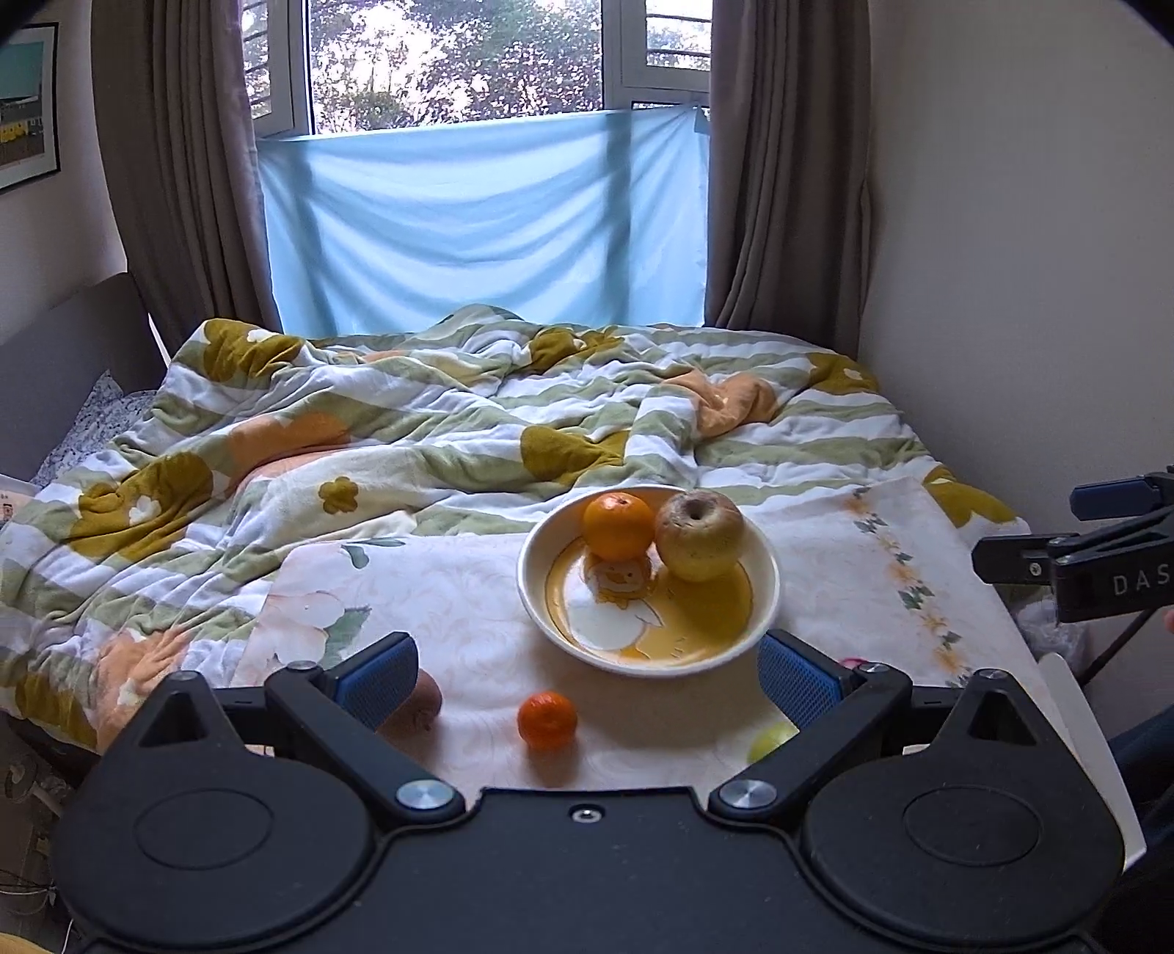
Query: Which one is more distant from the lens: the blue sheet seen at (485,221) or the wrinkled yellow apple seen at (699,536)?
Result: blue sheet
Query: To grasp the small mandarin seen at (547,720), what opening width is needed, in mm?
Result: 37
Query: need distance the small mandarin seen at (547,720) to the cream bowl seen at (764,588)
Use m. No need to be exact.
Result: 0.19
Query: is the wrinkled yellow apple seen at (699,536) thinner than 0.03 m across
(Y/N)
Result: N
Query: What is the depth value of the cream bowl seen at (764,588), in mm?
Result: 397
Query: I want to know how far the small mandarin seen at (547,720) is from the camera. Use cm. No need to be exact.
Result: 31
